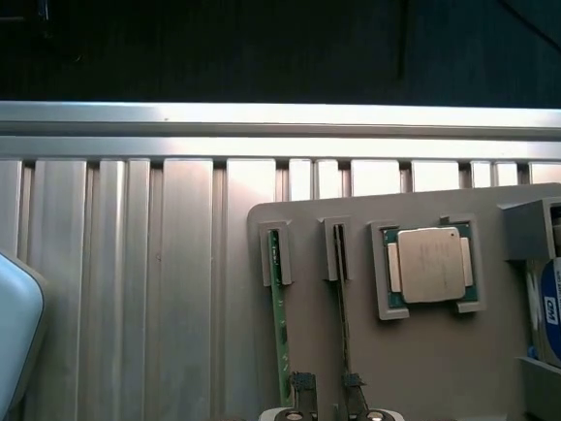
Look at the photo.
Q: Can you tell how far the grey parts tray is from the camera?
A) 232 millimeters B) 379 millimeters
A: A
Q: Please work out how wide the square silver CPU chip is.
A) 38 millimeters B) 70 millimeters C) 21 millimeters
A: A
